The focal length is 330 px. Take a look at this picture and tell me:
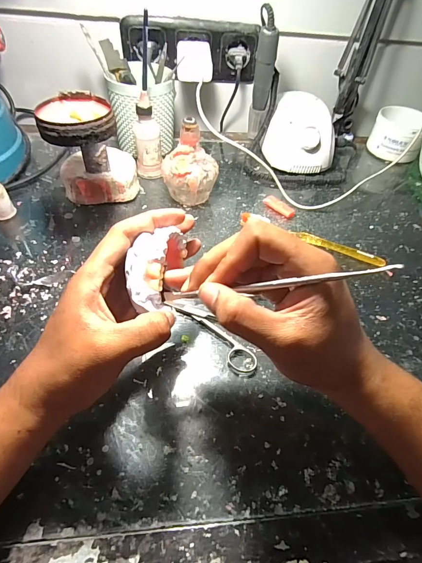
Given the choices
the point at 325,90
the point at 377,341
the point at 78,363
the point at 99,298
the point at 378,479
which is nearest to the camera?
the point at 78,363

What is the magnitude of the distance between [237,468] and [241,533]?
4.1 cm

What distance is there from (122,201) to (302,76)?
382mm

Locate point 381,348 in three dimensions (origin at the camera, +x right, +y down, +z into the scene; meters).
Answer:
(0.178, 0.071, 0.336)

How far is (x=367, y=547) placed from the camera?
0.741 feet

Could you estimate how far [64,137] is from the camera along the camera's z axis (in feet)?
1.034

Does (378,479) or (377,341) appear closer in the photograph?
(378,479)

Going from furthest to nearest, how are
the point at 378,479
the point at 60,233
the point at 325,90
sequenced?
the point at 325,90 → the point at 60,233 → the point at 378,479

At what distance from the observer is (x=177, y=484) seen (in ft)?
0.798

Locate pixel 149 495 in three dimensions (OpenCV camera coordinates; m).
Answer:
(-0.045, 0.159, 0.238)

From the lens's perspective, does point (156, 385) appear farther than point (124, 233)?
Yes

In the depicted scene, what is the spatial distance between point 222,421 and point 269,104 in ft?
1.559

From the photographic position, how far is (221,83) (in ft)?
1.914

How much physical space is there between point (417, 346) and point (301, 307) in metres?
0.229

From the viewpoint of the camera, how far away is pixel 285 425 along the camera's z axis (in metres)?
0.279

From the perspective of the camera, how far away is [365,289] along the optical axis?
1.275ft

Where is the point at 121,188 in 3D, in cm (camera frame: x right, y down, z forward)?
(-12.0, -12.4, 44.7)

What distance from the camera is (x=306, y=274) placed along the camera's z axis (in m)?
0.186

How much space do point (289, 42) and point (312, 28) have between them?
0.038 meters

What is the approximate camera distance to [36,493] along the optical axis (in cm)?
23.6

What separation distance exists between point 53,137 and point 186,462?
0.313 m

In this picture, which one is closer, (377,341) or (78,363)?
(78,363)

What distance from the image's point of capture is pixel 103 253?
224 millimetres
